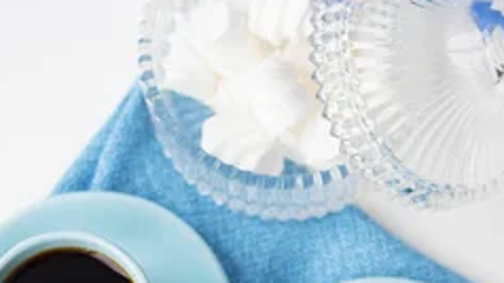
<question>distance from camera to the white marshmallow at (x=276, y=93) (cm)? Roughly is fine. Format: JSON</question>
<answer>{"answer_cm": 80}</answer>
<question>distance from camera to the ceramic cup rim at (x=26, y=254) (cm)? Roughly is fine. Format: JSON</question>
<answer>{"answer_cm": 81}</answer>
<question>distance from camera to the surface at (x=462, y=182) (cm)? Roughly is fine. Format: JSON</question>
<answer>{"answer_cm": 82}</answer>
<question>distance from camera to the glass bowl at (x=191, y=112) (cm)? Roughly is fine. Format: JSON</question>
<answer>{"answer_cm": 85}</answer>
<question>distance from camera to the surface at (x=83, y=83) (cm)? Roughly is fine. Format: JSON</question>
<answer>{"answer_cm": 88}</answer>
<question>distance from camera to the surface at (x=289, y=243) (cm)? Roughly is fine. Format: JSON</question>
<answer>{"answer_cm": 86}</answer>
